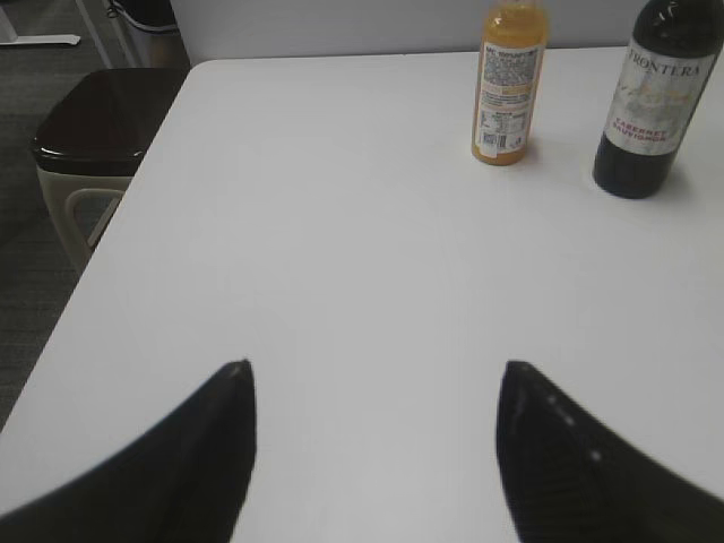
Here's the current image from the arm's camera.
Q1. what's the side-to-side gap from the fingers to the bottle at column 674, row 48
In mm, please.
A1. 188 millimetres right

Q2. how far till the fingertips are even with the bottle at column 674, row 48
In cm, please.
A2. Around 27.0 centimetres

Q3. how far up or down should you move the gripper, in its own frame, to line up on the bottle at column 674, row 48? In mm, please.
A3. 71 millimetres up

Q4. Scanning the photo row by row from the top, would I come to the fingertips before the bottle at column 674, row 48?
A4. No

